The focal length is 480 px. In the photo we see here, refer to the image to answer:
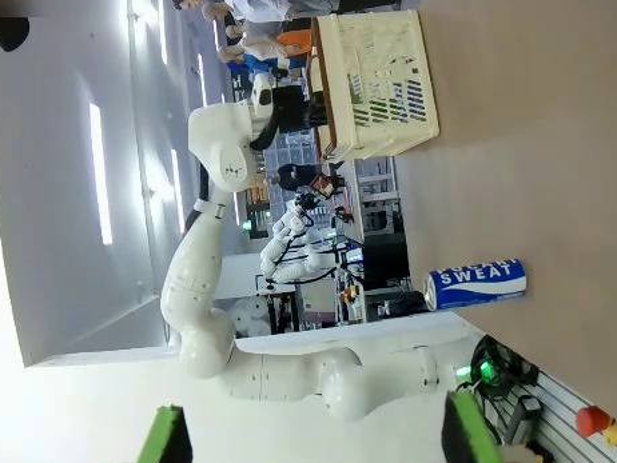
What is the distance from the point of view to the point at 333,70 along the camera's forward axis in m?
0.82

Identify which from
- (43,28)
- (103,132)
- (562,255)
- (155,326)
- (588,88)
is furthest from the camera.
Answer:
(155,326)

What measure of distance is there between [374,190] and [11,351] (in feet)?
8.98

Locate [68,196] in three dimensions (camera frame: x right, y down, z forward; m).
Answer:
(-1.593, -0.246, 2.957)

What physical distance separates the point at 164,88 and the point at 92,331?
2.92 m

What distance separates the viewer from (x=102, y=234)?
3389mm

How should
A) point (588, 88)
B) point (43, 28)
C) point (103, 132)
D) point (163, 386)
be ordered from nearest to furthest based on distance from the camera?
1. point (588, 88)
2. point (163, 386)
3. point (43, 28)
4. point (103, 132)

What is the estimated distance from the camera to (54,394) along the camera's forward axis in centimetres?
217.2

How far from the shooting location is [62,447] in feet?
7.15

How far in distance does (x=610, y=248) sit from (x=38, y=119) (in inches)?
121.57

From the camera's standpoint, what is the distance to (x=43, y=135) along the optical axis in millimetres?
2698

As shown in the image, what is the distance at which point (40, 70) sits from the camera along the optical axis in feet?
8.86

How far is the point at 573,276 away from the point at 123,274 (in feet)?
12.06

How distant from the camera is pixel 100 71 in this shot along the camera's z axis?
362.2cm

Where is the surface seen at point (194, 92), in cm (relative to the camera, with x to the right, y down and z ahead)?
(-132.2, -163.9, 542.1)

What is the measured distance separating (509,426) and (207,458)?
176.1 centimetres

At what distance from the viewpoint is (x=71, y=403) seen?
217.3cm

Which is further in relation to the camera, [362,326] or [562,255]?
[362,326]

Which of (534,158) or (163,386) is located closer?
(534,158)

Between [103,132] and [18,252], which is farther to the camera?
[103,132]

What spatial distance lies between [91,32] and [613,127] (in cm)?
402.0

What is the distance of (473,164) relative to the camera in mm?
697

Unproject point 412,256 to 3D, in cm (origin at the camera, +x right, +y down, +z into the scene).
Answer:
(25.8, 6.2, 118.7)
